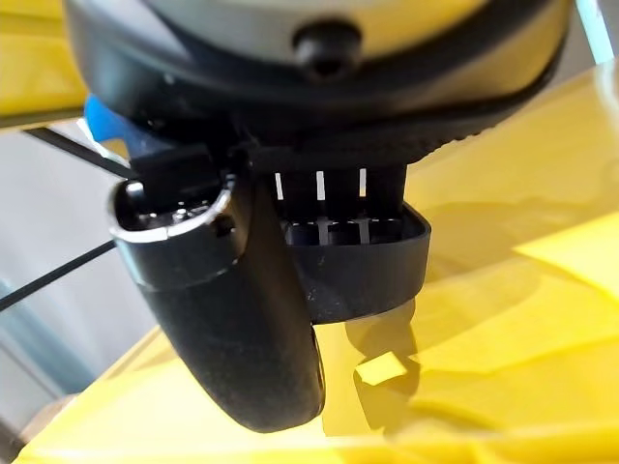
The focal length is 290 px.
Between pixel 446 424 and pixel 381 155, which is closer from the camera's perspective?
pixel 381 155

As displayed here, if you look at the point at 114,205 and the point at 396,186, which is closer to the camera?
the point at 114,205

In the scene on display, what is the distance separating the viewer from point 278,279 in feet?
0.23

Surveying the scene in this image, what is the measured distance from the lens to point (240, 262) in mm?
63

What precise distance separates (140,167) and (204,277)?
0.085ft

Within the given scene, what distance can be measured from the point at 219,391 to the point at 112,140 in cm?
6.6

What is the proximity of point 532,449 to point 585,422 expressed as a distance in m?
0.02

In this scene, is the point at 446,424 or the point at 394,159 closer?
the point at 394,159

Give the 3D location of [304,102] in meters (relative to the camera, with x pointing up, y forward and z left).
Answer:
(0.024, 0.052, 0.001)

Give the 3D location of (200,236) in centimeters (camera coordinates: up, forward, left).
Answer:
(0.1, 5.8, 2.1)

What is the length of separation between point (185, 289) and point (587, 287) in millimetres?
169

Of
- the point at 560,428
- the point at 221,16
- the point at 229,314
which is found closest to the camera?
the point at 221,16

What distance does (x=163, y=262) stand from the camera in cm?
5.9

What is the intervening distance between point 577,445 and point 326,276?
98 mm

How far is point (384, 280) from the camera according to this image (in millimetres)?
107

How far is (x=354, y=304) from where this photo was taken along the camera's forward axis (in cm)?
10.6

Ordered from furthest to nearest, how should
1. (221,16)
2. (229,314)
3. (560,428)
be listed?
1. (560,428)
2. (229,314)
3. (221,16)

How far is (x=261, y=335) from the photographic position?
71mm

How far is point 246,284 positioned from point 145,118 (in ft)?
0.13

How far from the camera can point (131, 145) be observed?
0.06 meters

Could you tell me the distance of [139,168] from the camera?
0.197ft

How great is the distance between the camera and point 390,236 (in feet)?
0.42

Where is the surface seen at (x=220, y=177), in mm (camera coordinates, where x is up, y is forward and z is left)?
(13, 61, 19)
